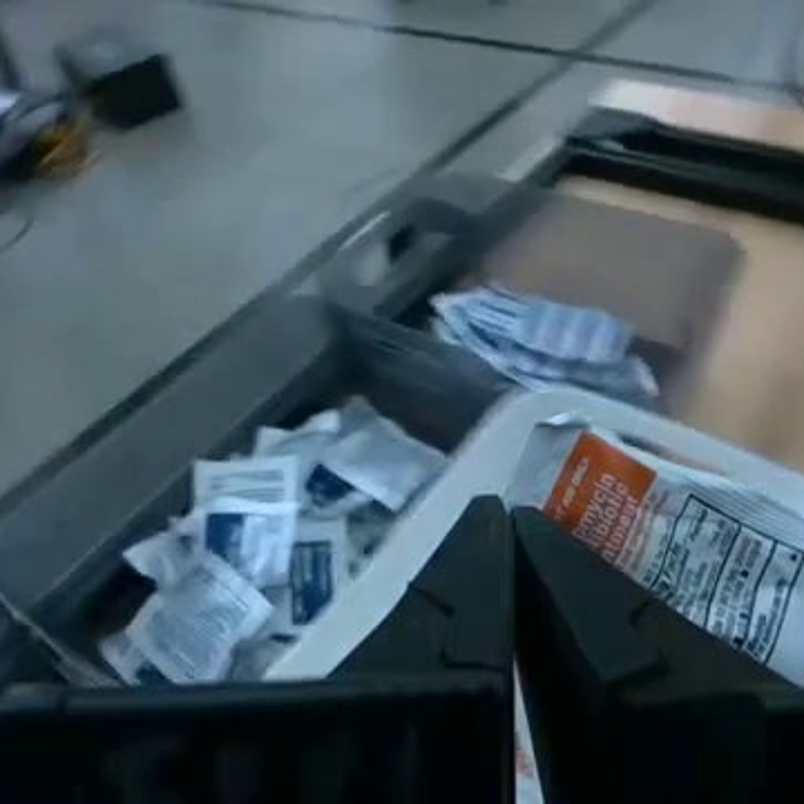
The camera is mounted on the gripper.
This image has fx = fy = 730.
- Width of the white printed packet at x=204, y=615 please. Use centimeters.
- Around 5.1 centimetres.
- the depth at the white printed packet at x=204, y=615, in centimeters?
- Around 30.3 centimetres.
